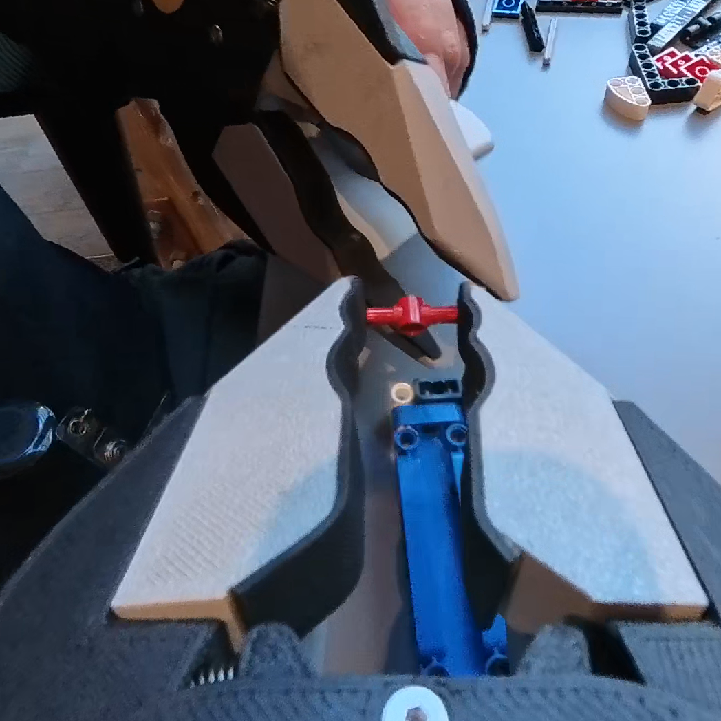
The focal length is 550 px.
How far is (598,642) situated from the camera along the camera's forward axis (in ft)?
0.204

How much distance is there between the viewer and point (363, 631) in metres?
0.158

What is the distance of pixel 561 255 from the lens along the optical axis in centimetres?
21.2

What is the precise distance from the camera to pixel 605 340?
0.621 ft

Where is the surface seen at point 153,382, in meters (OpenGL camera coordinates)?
(-0.100, -0.010, -0.288)

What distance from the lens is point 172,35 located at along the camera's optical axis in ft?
0.582

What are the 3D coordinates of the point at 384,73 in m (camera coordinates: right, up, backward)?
(0.007, 0.071, -0.134)

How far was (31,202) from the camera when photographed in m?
1.495

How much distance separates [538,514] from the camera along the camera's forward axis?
0.239ft

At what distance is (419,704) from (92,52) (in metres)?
0.322

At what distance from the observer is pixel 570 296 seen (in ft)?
0.662

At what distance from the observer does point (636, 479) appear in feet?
0.251

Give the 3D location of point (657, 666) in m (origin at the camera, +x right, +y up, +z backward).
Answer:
(0.031, -0.032, -0.056)
